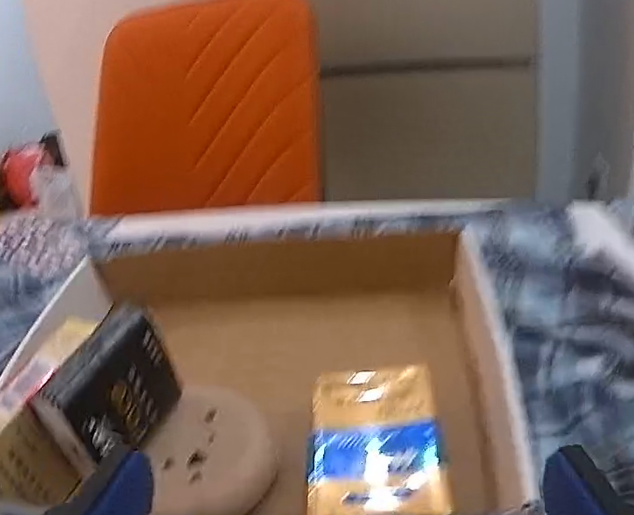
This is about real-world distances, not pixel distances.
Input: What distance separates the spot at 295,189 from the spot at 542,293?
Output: 32.9 cm
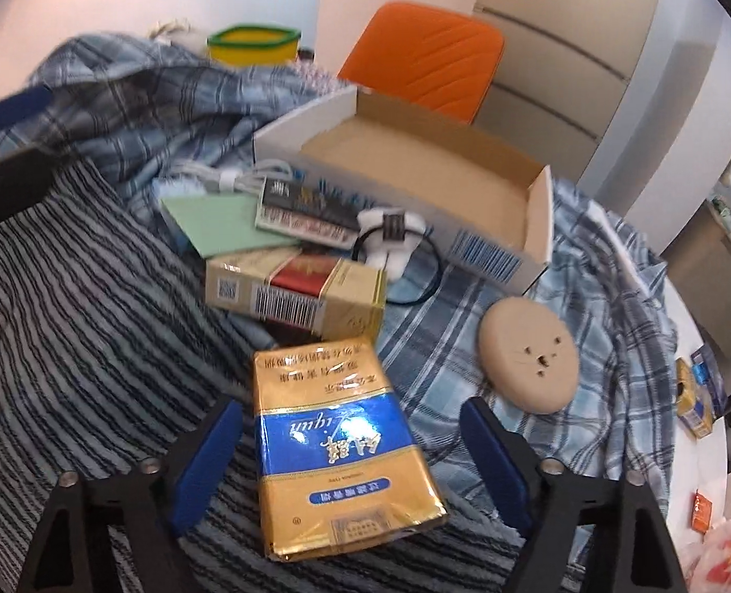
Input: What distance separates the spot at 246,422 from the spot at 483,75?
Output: 62.8 cm
